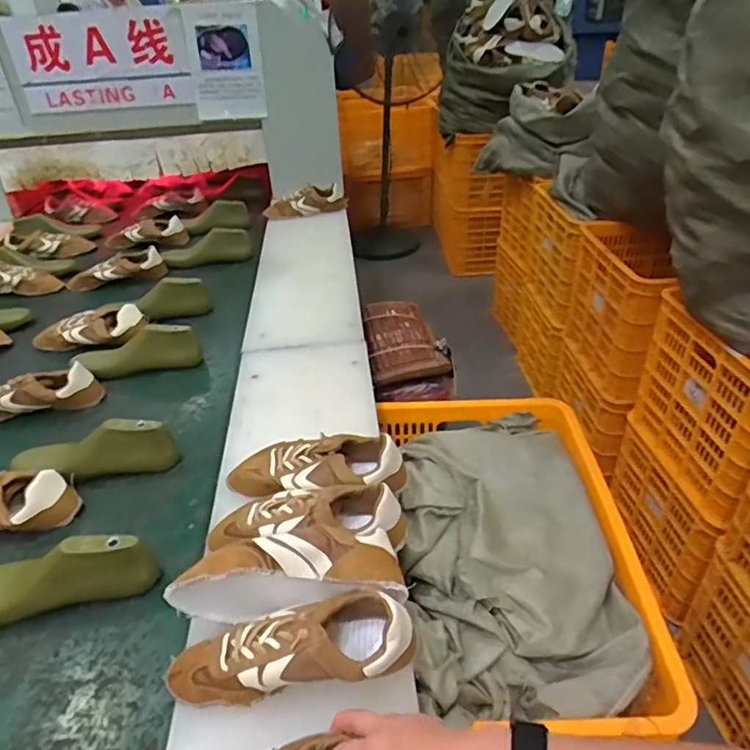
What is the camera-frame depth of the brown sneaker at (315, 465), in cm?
77.8
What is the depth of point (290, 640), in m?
0.530
